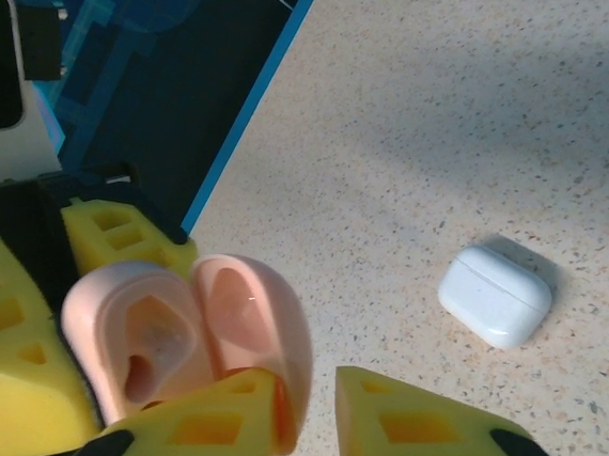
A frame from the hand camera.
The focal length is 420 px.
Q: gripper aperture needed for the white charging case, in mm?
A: 56
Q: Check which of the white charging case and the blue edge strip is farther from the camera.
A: blue edge strip
